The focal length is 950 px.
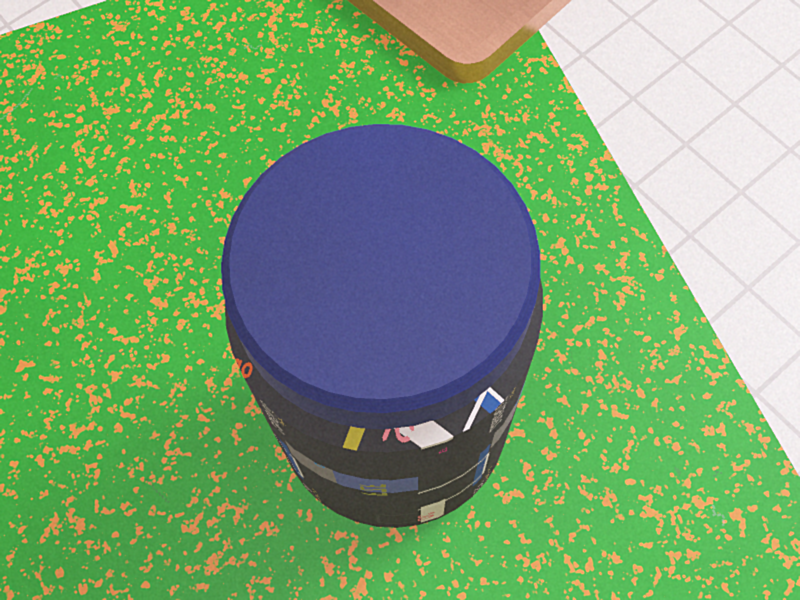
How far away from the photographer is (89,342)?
11.63 inches

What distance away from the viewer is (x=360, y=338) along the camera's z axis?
0.174 m

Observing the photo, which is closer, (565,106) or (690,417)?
(690,417)

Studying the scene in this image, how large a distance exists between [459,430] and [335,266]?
0.134ft

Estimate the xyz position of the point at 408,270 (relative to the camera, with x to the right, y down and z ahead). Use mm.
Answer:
(2, -6, 180)

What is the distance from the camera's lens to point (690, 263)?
0.302 metres

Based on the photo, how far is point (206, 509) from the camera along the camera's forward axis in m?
0.274

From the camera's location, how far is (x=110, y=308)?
0.983 ft

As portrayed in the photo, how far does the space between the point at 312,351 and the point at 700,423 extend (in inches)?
6.04

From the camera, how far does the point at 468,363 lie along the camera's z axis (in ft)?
0.565

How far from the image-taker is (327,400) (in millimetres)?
171

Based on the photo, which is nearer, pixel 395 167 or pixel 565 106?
pixel 395 167

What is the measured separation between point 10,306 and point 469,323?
7.30 inches

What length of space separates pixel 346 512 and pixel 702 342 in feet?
0.399

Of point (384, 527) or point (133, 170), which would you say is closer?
point (384, 527)

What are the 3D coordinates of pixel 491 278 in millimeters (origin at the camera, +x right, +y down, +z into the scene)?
(17, -4, 179)

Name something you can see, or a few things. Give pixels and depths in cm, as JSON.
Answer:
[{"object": "jar", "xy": [384, 316], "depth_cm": 17.6}]

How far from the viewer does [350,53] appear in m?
0.337
